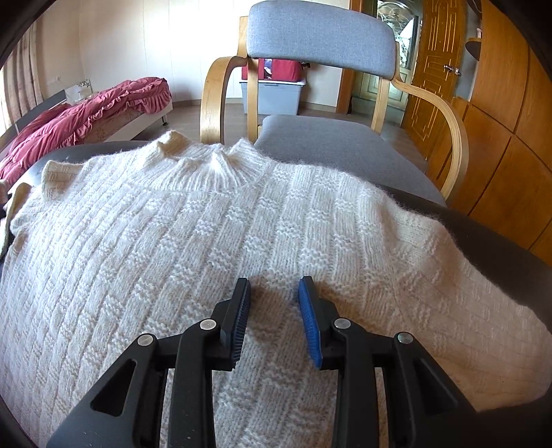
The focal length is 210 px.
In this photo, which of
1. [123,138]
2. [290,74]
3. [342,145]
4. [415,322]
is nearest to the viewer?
[415,322]

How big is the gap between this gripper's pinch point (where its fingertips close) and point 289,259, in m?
0.021

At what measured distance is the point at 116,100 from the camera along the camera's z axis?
920mm

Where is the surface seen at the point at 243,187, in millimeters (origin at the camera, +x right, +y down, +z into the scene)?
(-23, -36, 177)

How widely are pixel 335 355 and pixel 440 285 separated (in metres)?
0.119

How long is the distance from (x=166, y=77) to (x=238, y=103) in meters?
1.035

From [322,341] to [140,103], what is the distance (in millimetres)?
1781

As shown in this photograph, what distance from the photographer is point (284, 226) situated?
0.499 ft

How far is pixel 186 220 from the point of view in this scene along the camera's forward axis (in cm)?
15.2

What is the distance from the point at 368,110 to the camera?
7.103 feet

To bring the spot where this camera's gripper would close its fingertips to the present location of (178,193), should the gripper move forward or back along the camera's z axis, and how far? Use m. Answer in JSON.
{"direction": "forward", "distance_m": 0.042}

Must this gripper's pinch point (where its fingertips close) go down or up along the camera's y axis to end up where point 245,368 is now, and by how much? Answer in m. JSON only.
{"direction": "down", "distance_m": 0.033}

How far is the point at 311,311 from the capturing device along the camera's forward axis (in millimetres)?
88

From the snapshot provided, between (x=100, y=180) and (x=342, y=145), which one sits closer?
(x=100, y=180)

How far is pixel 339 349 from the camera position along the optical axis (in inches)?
2.65

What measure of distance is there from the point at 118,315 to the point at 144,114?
5.800 feet

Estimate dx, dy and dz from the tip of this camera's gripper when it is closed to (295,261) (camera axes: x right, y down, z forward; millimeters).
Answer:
(14, -17, 5)

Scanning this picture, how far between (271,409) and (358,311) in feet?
0.241

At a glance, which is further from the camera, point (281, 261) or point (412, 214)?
point (412, 214)

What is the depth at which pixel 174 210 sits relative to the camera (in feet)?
0.520

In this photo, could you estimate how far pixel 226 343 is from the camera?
70mm

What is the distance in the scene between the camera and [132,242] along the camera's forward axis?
0.442 ft

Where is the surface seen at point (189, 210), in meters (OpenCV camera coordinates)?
(-0.065, -0.015, 0.158)

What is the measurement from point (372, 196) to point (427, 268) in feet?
0.255

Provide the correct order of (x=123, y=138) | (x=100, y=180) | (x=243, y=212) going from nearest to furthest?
(x=243, y=212)
(x=100, y=180)
(x=123, y=138)

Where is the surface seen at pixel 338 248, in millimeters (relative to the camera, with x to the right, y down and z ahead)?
(46, 13, 139)

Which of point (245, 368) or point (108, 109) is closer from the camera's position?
point (245, 368)
